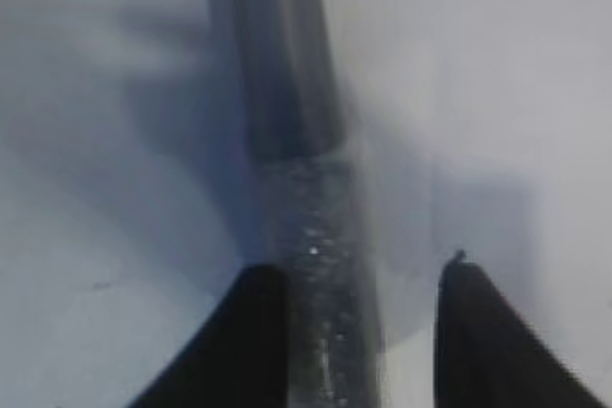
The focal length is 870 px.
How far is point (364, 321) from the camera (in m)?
0.128
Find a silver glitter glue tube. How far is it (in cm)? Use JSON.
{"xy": [298, 148], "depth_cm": 12.1}
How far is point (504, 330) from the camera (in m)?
0.098
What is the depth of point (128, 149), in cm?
12.3
